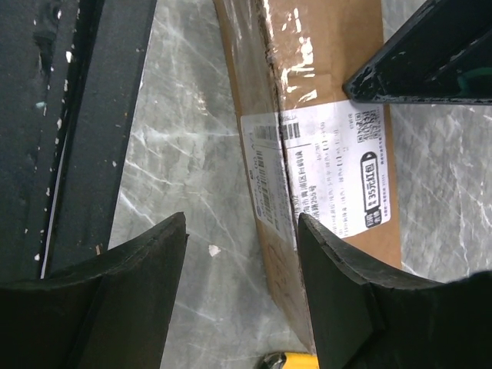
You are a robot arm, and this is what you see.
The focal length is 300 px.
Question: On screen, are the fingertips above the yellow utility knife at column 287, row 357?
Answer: yes

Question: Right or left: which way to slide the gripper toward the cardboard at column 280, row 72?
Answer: right

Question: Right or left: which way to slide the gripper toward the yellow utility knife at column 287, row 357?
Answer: right

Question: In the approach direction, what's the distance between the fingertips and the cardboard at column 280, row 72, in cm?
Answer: 5.2

